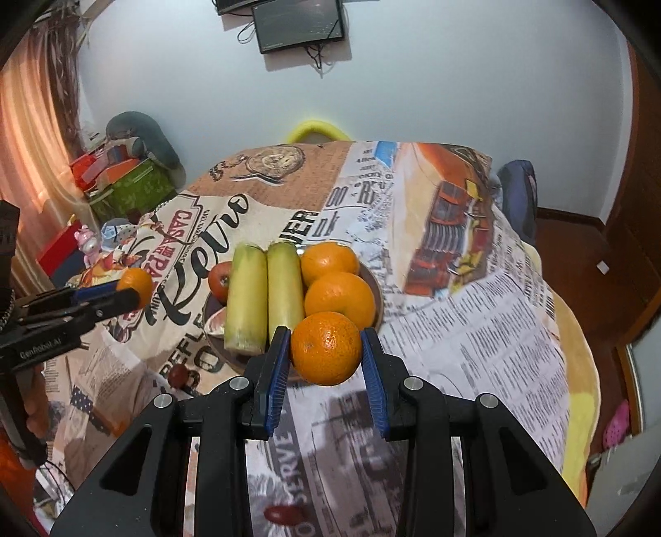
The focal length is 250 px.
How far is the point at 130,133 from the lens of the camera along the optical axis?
1019 mm

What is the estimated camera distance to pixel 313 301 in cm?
22.0

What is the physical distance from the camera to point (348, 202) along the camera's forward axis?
40.8cm

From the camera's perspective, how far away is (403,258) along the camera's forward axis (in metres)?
0.307

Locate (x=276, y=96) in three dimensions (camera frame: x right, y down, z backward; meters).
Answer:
(-0.233, -0.881, -1.034)

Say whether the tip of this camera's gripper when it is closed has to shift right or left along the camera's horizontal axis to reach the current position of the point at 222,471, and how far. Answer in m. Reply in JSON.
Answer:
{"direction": "left", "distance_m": 0.025}

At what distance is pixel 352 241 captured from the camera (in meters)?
0.352

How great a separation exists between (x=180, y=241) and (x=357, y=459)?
0.425 metres

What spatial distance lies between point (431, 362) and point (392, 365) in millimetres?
148

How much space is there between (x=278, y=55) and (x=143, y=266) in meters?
1.160

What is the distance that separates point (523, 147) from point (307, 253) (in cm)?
145.5

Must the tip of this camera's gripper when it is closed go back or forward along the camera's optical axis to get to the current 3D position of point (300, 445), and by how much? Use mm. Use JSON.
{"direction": "forward", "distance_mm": 44}

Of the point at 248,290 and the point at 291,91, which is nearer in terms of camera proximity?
the point at 248,290

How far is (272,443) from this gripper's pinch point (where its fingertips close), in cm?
11.9

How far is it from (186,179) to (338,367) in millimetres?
1741

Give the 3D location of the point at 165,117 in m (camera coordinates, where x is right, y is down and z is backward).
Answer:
(-0.952, -0.949, -1.113)

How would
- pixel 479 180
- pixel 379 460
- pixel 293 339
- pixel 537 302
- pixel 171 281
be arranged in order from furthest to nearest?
pixel 479 180, pixel 171 281, pixel 537 302, pixel 379 460, pixel 293 339

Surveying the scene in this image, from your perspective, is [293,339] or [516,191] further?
[516,191]

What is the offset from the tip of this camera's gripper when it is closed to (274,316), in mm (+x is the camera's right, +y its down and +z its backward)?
(-44, 1, -90)

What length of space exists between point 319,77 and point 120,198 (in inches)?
48.18

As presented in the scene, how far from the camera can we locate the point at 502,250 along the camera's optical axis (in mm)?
291

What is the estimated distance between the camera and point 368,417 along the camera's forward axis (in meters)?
0.186

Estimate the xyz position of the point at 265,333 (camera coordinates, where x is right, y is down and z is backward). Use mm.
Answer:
(-49, 51, -212)

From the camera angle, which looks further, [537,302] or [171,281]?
[171,281]

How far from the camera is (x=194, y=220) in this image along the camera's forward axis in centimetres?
44.0

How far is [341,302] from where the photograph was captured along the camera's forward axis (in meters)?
0.211

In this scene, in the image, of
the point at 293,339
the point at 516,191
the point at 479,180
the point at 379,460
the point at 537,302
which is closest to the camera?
the point at 293,339
